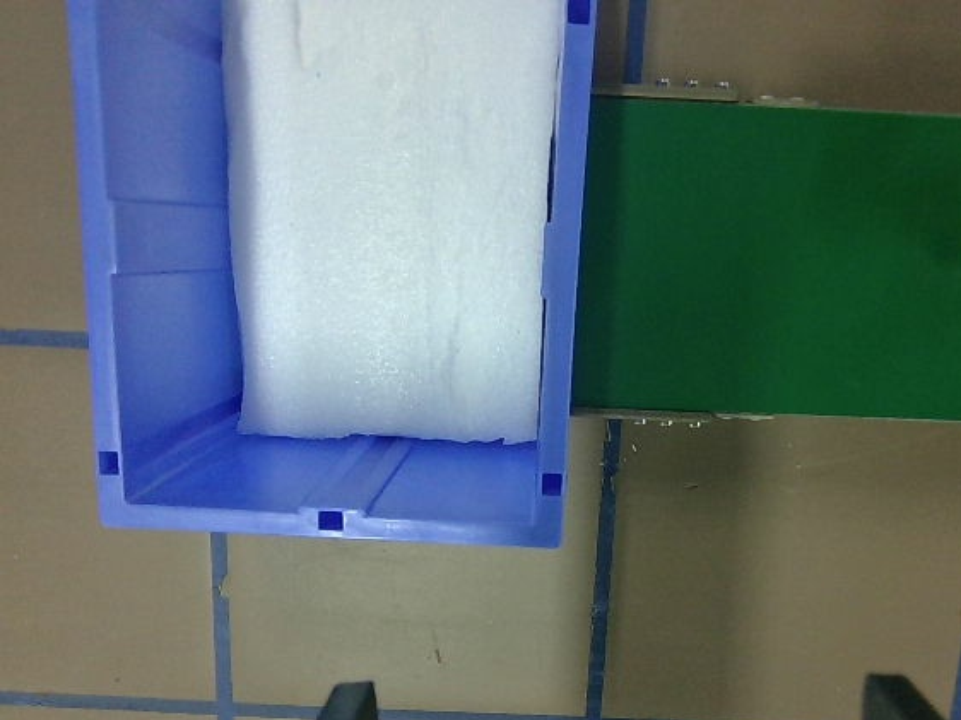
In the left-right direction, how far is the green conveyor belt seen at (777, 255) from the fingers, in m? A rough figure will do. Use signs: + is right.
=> +0.10
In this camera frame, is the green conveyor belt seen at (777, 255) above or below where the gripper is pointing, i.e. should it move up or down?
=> up
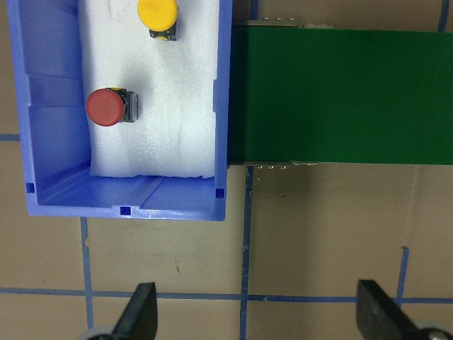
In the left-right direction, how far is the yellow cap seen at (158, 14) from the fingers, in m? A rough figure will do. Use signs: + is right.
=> -0.08
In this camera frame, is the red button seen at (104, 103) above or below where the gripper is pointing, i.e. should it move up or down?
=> up
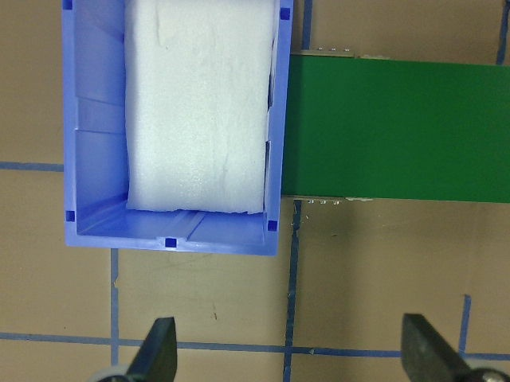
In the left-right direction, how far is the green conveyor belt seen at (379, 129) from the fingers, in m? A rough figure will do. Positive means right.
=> +0.12
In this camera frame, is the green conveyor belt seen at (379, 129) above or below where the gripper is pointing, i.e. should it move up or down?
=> up
